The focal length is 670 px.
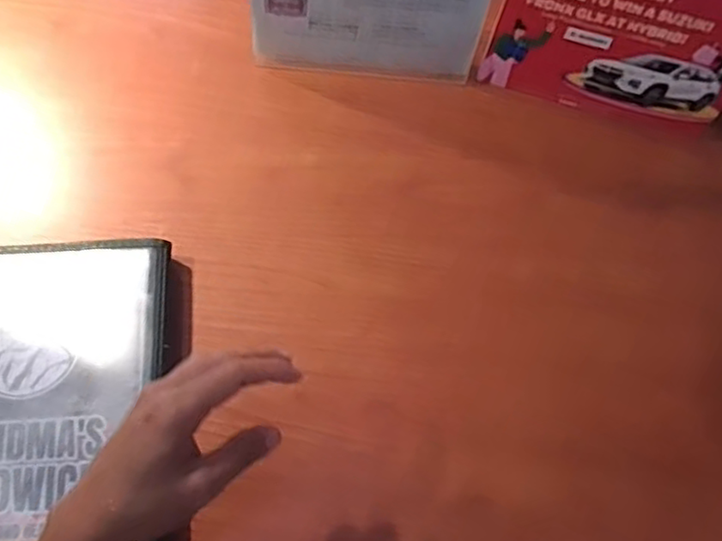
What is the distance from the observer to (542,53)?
2.119 ft

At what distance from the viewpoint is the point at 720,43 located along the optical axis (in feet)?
1.937

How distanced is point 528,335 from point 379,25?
0.313 m

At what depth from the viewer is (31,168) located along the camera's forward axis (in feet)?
2.059

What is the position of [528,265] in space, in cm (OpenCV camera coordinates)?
(14.3, -0.3, 60.6)

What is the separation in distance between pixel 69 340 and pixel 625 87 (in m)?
0.541

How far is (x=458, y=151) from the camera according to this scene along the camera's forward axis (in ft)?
2.148

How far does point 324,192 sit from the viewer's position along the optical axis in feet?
2.081

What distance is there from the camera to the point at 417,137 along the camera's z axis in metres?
0.658

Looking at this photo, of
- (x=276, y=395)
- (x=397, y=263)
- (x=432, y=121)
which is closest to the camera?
(x=276, y=395)

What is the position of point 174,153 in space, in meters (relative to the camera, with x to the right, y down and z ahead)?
(-0.182, -0.114, 0.646)

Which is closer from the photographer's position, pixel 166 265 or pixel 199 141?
pixel 166 265

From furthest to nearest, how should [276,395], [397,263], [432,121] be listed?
[432,121] → [397,263] → [276,395]

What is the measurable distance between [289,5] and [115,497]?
462mm

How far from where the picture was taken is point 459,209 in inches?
24.74

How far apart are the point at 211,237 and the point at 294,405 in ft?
0.572

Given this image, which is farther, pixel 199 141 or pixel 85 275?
pixel 199 141

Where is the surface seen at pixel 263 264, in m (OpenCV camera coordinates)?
(-0.089, -0.005, 0.601)

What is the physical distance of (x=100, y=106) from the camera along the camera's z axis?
26.31 inches

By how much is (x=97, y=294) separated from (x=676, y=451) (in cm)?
48.1

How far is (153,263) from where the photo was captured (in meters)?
0.558

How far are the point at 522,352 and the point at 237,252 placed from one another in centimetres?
26.2

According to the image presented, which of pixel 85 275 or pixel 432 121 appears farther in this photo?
pixel 432 121
